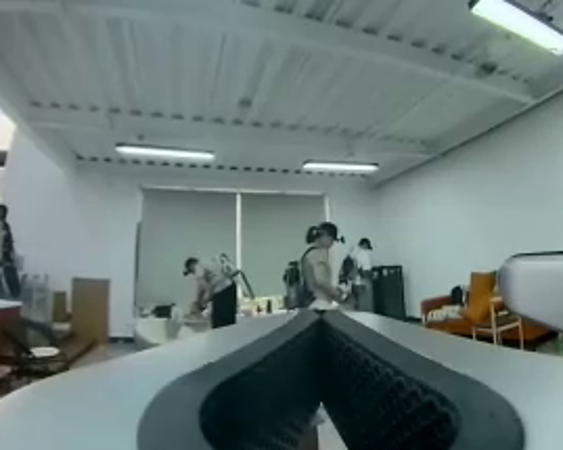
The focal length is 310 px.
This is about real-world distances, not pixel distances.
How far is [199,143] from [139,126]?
3.475ft

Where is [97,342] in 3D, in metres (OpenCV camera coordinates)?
(-2.926, 1.954, 4.823)

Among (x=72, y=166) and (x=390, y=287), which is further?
(x=390, y=287)

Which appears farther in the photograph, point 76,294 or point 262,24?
point 76,294

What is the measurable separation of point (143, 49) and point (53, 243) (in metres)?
3.85

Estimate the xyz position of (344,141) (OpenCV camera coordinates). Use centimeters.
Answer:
(89.5, -118.7, 433.6)

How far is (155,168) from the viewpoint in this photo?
5285mm

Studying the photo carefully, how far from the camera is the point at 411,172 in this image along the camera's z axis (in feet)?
17.30

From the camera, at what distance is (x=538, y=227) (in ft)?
10.63

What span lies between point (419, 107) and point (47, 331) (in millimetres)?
4737

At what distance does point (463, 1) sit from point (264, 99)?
2233 mm

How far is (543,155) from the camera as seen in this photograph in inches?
121.28

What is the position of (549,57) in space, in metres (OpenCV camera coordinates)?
(2.728, -1.586, 2.218)

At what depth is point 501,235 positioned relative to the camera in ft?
12.28

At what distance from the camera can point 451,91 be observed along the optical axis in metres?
3.03

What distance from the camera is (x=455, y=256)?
4.51 meters

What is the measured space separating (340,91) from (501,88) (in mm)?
1745

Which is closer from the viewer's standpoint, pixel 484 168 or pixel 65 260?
pixel 484 168

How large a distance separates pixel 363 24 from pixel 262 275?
4.73 metres

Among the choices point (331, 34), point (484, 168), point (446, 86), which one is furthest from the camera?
point (484, 168)

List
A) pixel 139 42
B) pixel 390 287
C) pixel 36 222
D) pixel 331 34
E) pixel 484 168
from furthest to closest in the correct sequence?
pixel 390 287
pixel 36 222
pixel 484 168
pixel 139 42
pixel 331 34

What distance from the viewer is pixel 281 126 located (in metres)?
4.03

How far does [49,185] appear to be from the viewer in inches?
184.91
